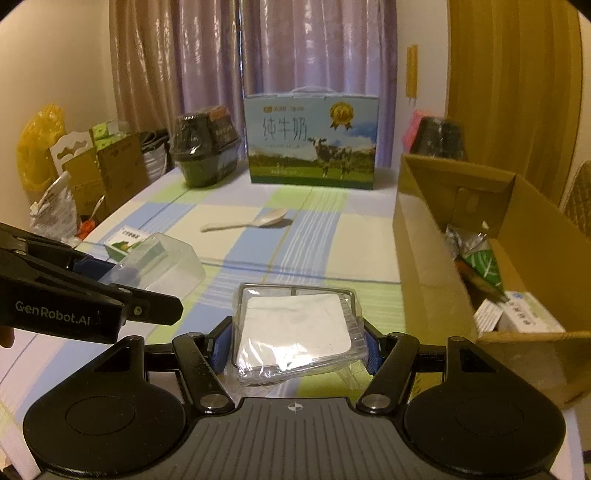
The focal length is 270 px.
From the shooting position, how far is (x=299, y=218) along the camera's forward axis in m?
0.48

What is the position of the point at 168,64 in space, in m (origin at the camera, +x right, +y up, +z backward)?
(-0.745, 1.137, -1.228)

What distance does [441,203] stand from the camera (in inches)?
15.37

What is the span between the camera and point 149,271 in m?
0.16

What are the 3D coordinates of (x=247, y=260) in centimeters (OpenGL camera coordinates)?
(-6.5, -0.7, -38.7)

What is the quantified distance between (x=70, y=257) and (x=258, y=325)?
0.14 meters

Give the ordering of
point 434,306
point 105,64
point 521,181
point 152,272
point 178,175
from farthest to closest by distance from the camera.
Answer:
point 105,64 > point 178,175 > point 521,181 > point 434,306 > point 152,272

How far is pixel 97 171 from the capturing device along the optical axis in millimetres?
950

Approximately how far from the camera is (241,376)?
10.4 centimetres

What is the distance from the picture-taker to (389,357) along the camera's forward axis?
7.8 centimetres

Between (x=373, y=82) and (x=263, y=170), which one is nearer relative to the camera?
(x=263, y=170)

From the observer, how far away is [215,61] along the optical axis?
1.23 meters

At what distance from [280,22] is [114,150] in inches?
41.92

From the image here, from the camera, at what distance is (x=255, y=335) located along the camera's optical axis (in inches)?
4.67

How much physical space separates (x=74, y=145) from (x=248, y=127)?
50.73 inches

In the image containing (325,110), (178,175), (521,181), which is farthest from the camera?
(178,175)

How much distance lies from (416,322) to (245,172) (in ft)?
1.86

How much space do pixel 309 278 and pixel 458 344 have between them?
0.911ft

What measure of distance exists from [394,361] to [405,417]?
26 millimetres

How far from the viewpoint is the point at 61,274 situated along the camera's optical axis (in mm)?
87

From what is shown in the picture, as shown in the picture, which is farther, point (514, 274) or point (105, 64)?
point (105, 64)

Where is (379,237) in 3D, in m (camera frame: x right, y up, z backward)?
(0.135, 0.029, -0.422)

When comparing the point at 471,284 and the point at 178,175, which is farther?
the point at 178,175
